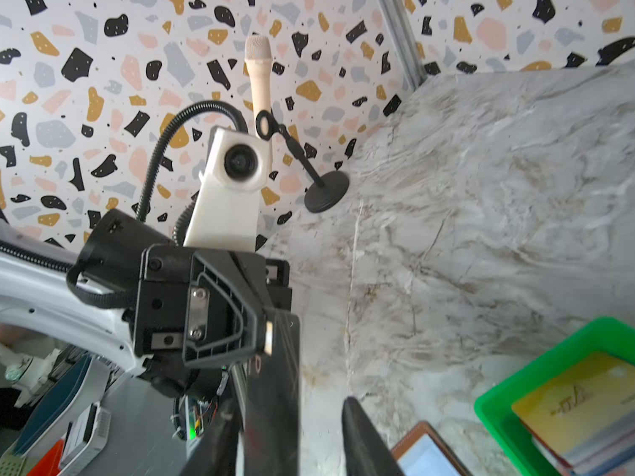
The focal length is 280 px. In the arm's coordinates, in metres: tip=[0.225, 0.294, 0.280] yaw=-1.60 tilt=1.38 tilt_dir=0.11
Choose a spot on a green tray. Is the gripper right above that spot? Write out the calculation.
Green tray: pixel (606, 334)
Going straight down, the gripper lands: below the image
Offset right in the image ≈ 0.155 m
Offset up in the image ≈ 0.099 m
Image right, in the arm's axes = (cos(yaw), sin(yaw)) = (cos(-1.60), sin(-1.60)) = (-0.029, -1.000)
Image up, in the arm's axes = (-sin(yaw), cos(yaw)) = (1.000, -0.029)
Move = offset right × image right + offset up × image up = 0.155 × (-0.029, -1.000) + 0.099 × (1.000, -0.029) = (0.095, -0.158) m
Target = tip + move = (0.225, 0.294) + (0.095, -0.158) = (0.320, 0.136) m
Distance to move = √(0.095² + (-0.158)²) = 0.184 m
Lined up (within 0.02 m)? 0.184 ≥ 0.02, so no
